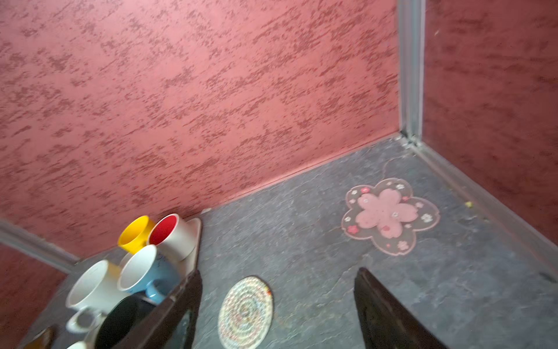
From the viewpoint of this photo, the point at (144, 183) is 558 millimetres away.
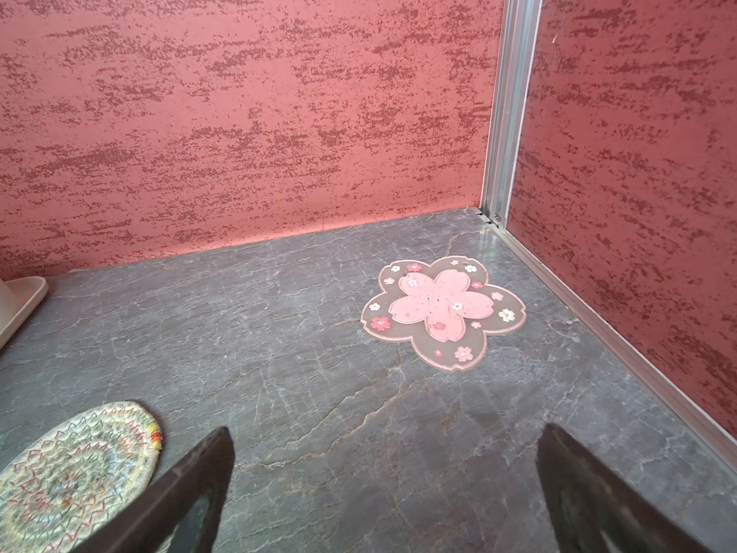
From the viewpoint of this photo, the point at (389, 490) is 192 millimetres away.
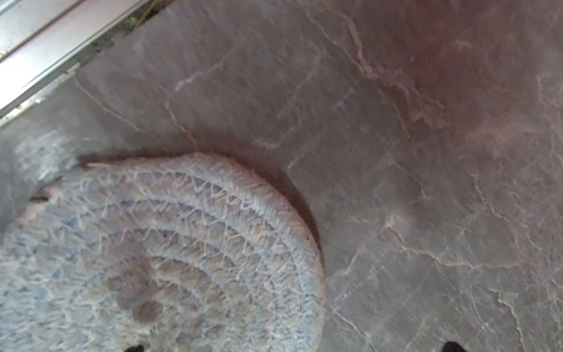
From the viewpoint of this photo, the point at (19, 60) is 96 millimetres away.
